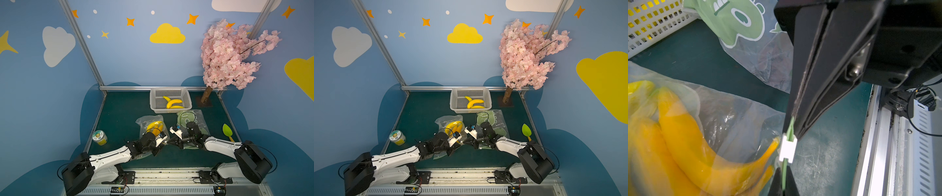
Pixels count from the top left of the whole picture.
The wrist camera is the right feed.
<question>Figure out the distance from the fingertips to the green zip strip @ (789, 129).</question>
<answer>about 1.5 in</answer>
